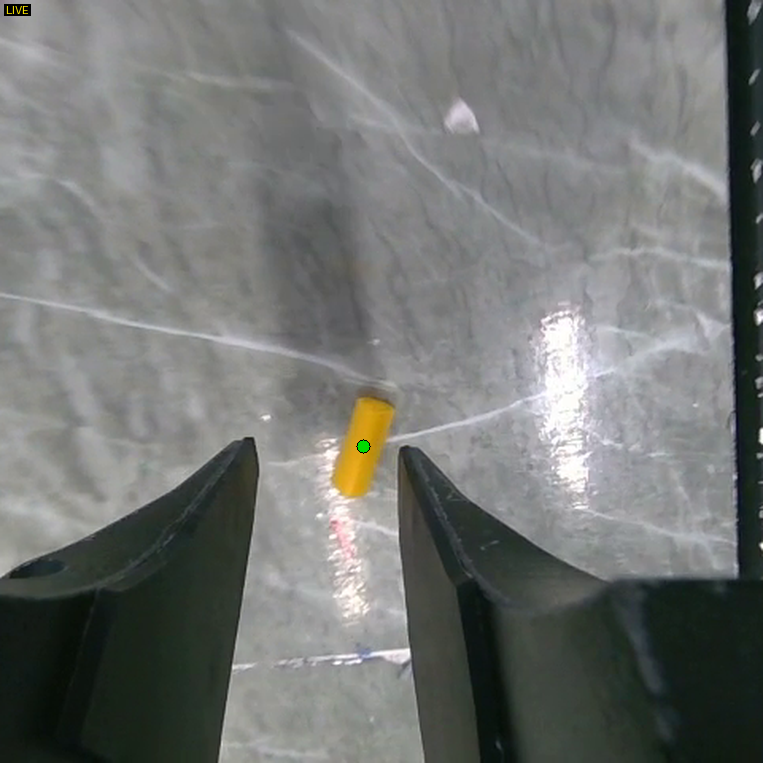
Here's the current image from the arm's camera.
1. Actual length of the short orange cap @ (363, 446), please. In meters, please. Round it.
0.04
